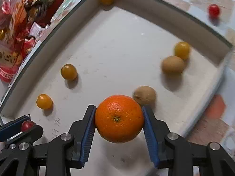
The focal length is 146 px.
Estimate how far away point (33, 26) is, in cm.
46.0
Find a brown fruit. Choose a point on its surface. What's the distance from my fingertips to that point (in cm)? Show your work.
Where the fingertips would meet: at (119, 113), depth: about 12.9 cm
Brown fruit: at (145, 95), depth: about 14.5 cm
Forward = object depth - fingertip depth = 14.5 - 12.9 = 1.6 cm
Right of the fingertips: about 2.6 cm
Down from the fingertips: about -1.4 cm
Straight-line distance = sqrt(forward^2 + right^2 + down^2) = sqrt(1.6^2 + 2.6^2 + (-1.4)^2) = 3.4 cm
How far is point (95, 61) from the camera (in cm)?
19.4
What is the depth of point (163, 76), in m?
0.17
